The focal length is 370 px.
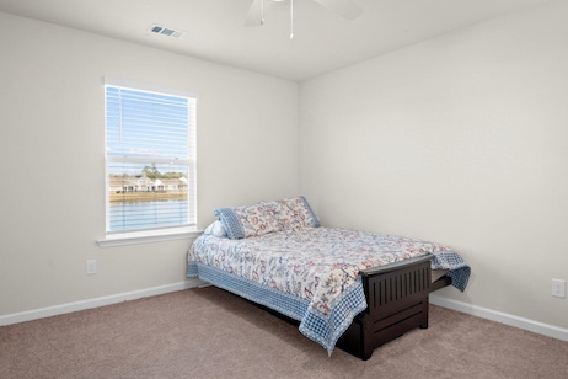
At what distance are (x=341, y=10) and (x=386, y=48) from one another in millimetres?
1522

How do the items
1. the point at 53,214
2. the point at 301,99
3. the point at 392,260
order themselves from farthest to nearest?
the point at 301,99 > the point at 53,214 > the point at 392,260

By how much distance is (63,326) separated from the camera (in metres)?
2.88

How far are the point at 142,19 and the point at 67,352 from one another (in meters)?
2.50

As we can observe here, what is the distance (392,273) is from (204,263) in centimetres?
190

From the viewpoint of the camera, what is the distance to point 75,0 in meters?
2.69

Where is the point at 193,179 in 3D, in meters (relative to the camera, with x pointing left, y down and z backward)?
(0.95, -0.11, -3.93)

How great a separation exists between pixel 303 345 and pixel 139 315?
1.47m

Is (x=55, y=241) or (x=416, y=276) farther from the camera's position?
(x=55, y=241)

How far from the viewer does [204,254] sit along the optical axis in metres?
3.60

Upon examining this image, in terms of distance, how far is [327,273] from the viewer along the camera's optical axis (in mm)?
2278

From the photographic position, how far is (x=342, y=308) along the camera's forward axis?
2.20 metres

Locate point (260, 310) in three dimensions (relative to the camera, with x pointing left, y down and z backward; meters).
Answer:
(0.20, 1.06, -3.22)

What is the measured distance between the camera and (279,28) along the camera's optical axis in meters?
3.11

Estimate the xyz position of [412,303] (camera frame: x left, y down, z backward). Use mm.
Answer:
(-931, 822, -2613)

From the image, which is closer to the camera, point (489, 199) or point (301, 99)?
point (489, 199)

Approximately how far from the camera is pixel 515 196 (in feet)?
9.08

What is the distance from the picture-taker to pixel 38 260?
3.06 m

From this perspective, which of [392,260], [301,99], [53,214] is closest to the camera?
[392,260]

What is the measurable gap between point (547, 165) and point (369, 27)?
1.75m

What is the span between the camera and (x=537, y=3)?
2.62 metres

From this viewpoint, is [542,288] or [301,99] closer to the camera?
[542,288]

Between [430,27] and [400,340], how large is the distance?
252 centimetres
